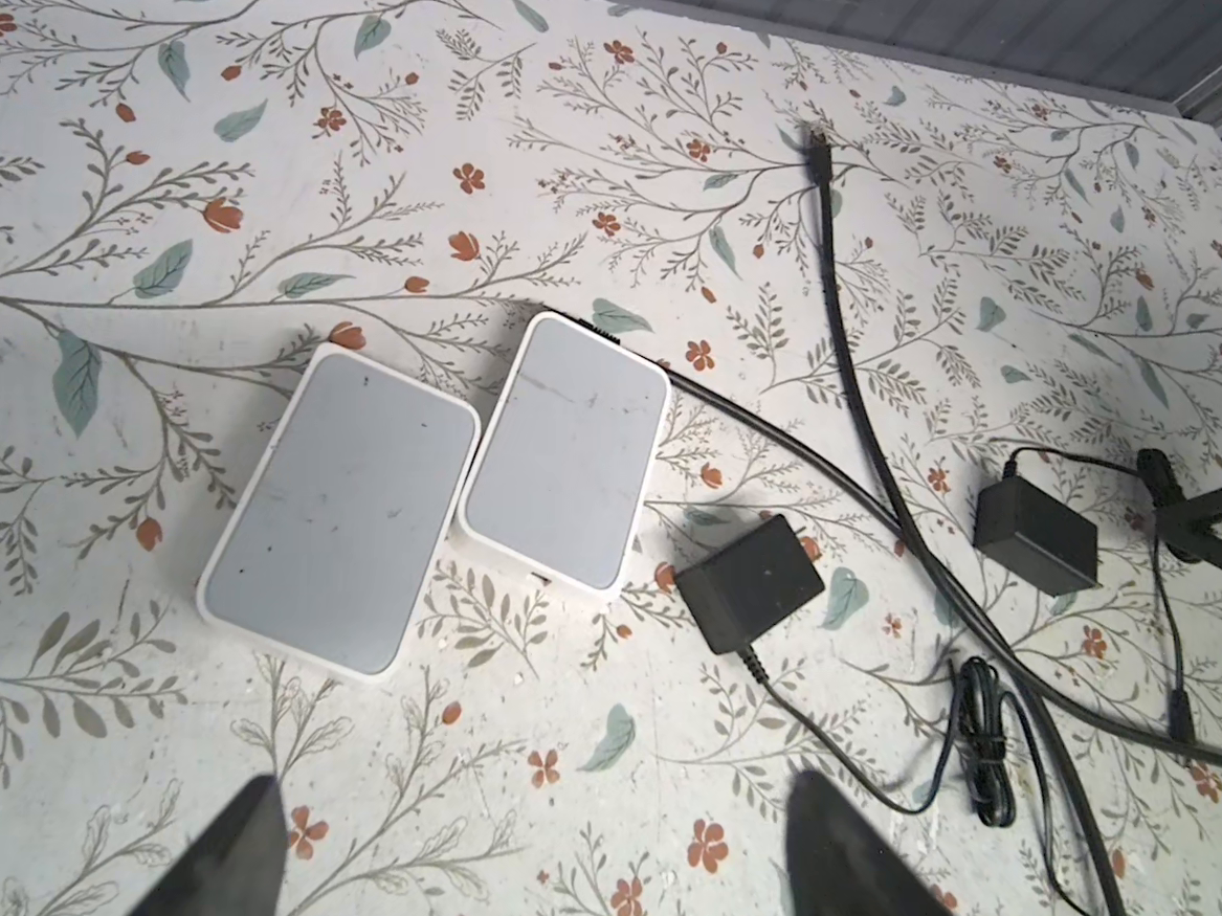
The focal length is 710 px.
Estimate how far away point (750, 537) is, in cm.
29.2
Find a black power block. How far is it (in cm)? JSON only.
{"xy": [1032, 534], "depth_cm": 34.3}
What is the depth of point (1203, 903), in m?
0.32
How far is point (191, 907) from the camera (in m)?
0.07
